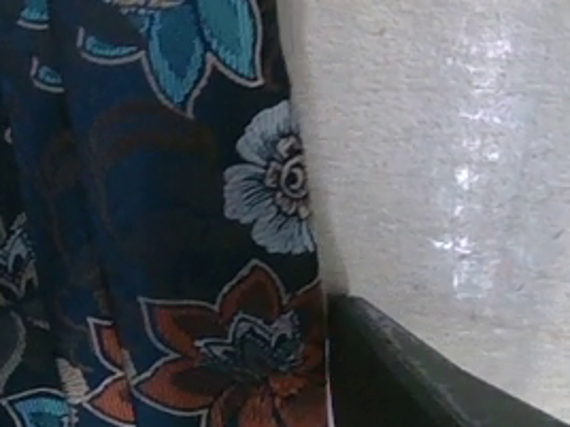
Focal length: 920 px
Question: Depth reading at point (511,345)? Use cm. Number only.
Answer: 16.3

Question: Estimate the distance from the camera to point (18,145). Use cm. Number only.
Answer: 12.4

Question: How far would I have to move to get from point (500,205) to point (128,247) in a straight line? Use cm. Number only.
Answer: 6.2

Question: From where the camera stands, is point (500,205) or point (190,283) closer?
Answer: point (190,283)

Question: please estimate depth for point (375,338)
Use cm. Number only.
Answer: 12.3

Question: I'd like the distance from the camera to point (60,264). Use cm. Number only.
Answer: 13.0

Question: What distance separates point (128,247) from the camera? Use cm. Number only.
Answer: 12.4

